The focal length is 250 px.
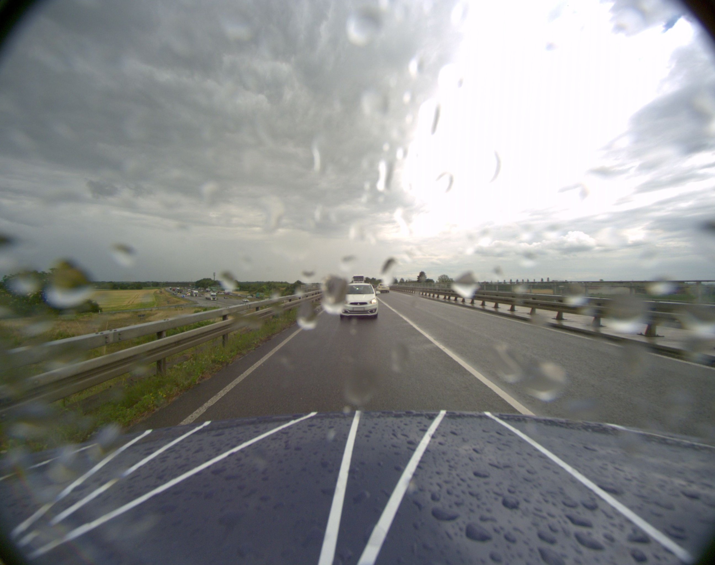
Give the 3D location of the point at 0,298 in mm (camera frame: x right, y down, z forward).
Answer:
(-90885, 3297, 63764)

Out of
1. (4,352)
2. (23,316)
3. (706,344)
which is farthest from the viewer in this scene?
(23,316)

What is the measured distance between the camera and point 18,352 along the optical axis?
143 feet

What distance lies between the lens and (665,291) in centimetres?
828

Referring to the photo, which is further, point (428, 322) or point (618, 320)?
point (428, 322)

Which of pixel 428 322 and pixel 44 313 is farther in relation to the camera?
pixel 44 313

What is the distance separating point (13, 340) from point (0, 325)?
7850 millimetres

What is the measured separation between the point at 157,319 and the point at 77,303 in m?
32.6

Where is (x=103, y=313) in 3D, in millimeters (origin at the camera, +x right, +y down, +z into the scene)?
(-70252, 7674, 69150)

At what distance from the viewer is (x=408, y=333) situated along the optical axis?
7.96m

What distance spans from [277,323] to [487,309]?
34.4ft

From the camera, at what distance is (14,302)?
63641 mm

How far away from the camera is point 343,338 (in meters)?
7.39

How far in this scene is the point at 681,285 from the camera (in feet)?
25.8

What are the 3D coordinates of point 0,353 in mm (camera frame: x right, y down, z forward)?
(-60802, 11513, 42545)

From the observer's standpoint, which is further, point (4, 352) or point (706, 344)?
point (4, 352)

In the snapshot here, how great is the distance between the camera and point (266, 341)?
23.5 ft

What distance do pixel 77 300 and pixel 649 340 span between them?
11225 cm

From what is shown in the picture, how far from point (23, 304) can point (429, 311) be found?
105m

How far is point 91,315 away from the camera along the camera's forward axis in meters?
65.6

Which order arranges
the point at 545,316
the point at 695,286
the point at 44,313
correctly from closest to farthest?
the point at 695,286 → the point at 545,316 → the point at 44,313

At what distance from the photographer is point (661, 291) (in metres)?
8.39

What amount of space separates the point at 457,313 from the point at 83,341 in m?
67.7
